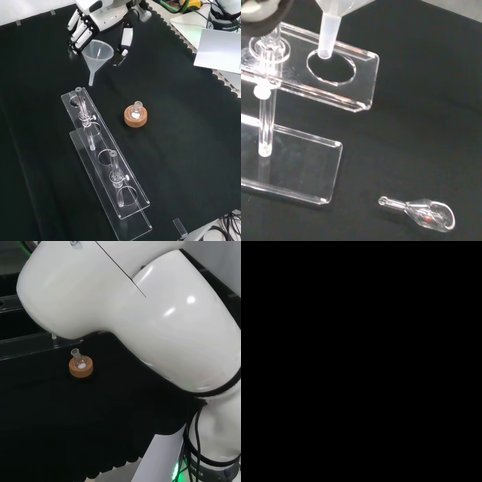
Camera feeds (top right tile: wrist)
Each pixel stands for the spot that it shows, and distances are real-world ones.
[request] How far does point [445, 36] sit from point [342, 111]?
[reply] 14.6 inches
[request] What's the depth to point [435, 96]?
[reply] 23.0 inches
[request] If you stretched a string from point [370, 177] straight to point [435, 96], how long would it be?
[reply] 9.2 inches
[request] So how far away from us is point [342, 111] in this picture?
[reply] 19.6 inches
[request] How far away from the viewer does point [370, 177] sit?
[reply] 17.3 inches
